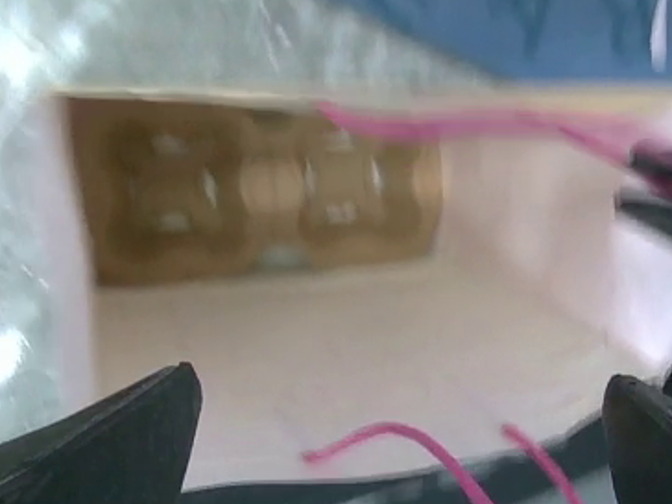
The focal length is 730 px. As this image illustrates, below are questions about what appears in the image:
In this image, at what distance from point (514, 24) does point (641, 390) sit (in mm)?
440

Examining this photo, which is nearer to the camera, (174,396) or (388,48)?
(174,396)

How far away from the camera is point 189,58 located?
1.501 feet

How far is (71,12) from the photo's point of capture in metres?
0.436

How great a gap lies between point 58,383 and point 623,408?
40.2cm

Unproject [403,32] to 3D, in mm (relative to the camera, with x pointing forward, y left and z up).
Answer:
(491, -46, 147)

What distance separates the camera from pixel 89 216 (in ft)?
1.367

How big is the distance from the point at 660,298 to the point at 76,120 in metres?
0.315

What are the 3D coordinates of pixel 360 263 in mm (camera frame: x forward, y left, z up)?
(469, -17, -7)

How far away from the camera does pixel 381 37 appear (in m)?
0.491

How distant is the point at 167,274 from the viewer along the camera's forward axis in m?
0.435

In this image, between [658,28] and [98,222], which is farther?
[658,28]

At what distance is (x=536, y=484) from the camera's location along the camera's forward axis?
1.879 feet

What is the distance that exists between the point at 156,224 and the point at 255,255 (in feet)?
0.196

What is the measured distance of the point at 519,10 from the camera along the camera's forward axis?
1.685 feet

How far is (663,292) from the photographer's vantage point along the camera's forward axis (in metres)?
0.255

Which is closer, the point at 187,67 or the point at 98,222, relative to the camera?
the point at 98,222

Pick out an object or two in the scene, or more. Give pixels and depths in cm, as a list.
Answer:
- cardboard cup carrier [264, 192]: 44.0 cm
